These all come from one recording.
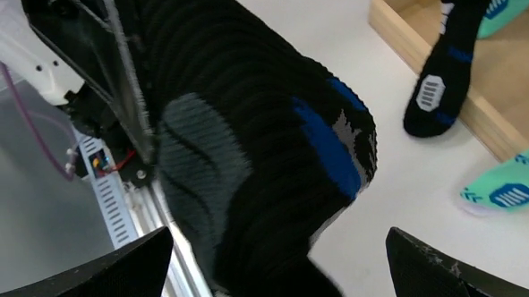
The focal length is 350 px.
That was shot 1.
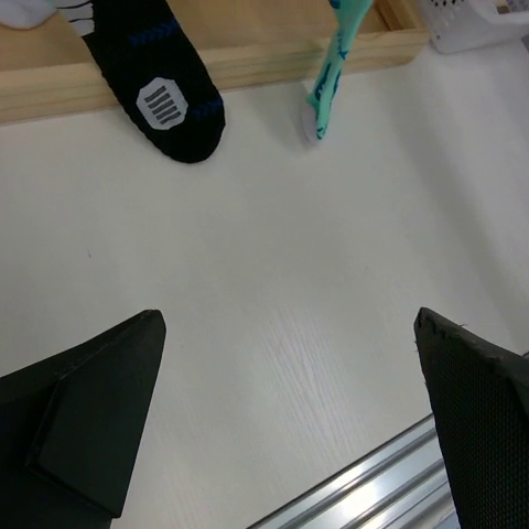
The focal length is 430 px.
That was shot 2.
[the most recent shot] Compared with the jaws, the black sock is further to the left in the image.
